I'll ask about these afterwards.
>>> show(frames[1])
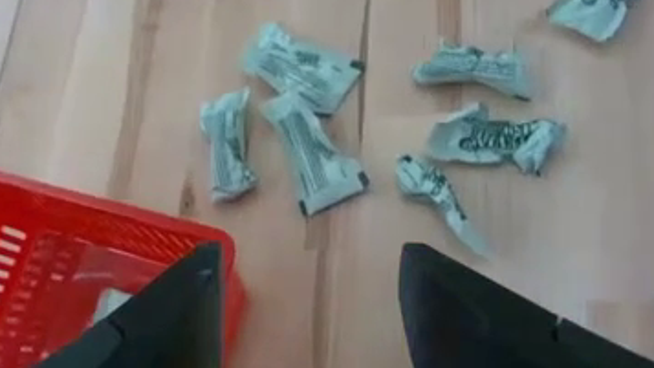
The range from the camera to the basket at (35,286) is 28.3 cm.
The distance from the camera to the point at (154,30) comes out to 32.6 cm.
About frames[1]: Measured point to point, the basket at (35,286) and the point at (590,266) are 24.9 cm apart.
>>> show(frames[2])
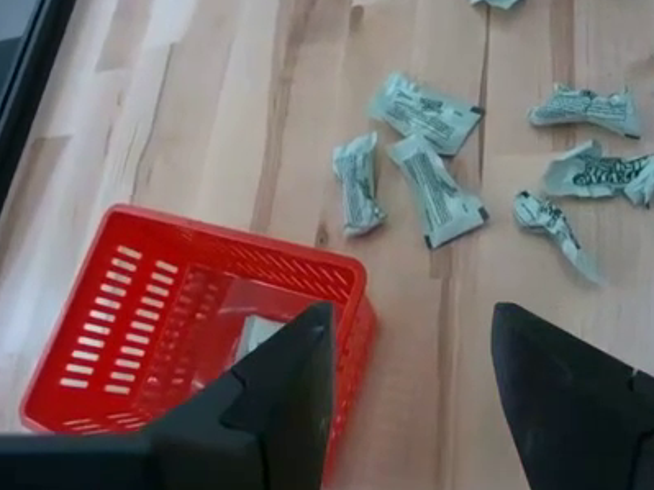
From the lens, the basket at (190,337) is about 29.9 cm away.
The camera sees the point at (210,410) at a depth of 6.5 cm.
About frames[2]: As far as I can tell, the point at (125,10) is 43.2 cm from the camera.
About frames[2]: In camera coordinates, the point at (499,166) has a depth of 25.4 cm.
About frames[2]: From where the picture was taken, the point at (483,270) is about 24.2 cm away.
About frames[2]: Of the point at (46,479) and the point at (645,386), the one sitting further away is the point at (645,386).
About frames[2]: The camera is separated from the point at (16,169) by 42.4 cm.
